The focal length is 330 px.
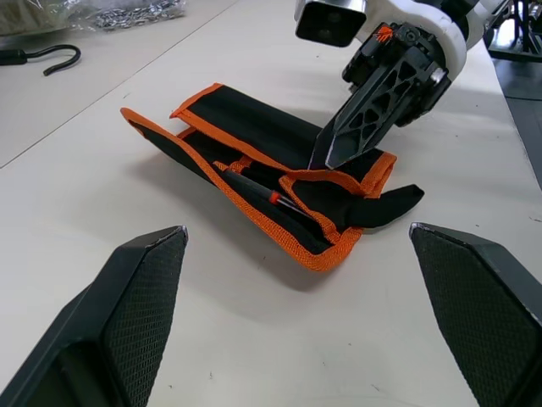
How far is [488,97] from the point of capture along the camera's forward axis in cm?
34.0

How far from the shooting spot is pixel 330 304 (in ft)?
0.569

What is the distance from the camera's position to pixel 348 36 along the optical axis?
0.225 m

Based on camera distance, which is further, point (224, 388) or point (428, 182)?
point (428, 182)

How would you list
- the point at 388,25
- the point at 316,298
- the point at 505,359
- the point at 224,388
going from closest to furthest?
the point at 505,359 → the point at 224,388 → the point at 316,298 → the point at 388,25

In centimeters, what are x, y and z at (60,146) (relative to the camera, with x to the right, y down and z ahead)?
(-17.7, -4.6, 27.8)

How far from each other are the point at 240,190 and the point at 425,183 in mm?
137

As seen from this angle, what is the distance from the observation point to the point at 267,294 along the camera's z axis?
0.582ft

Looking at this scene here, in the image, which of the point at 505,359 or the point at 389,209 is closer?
the point at 505,359

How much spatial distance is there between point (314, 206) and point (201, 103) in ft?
0.479

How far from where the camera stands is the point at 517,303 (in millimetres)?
60

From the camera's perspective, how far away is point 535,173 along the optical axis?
25.4 centimetres

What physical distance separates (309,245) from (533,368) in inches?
5.04

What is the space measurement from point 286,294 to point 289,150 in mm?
112

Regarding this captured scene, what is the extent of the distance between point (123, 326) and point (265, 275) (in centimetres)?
12.8

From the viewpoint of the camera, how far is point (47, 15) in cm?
38.6

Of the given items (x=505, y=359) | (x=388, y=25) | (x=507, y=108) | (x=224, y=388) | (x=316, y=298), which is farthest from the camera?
(x=507, y=108)

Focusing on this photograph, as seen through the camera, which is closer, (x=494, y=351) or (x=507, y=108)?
(x=494, y=351)

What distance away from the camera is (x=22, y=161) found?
26.4 cm

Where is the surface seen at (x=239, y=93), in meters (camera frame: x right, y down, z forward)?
(-0.028, -0.095, 0.295)

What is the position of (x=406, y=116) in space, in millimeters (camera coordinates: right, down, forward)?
(96, -60, 234)

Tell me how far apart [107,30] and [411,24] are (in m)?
0.444

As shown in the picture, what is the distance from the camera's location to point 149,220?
8.45 inches
